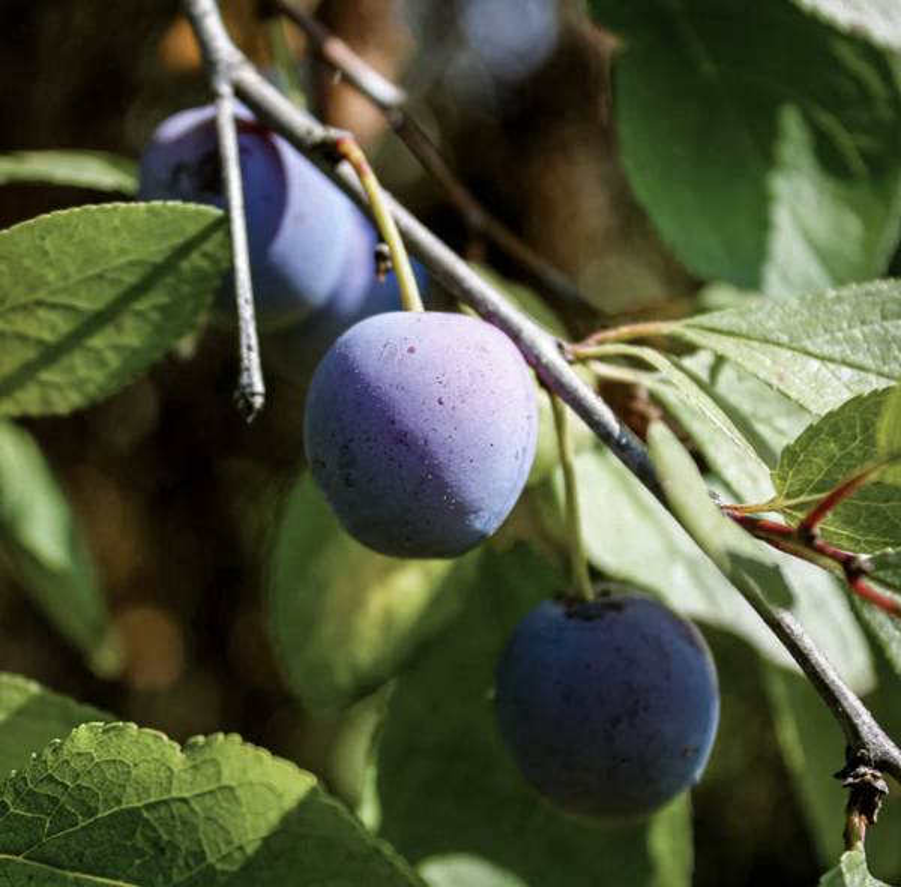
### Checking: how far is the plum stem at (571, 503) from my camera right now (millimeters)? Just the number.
201

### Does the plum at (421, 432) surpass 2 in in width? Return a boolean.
False

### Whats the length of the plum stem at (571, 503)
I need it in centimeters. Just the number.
2.7

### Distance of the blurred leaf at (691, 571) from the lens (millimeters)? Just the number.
235

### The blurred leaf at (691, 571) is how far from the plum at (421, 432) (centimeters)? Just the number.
8.0

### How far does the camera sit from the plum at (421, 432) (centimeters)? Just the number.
16.7

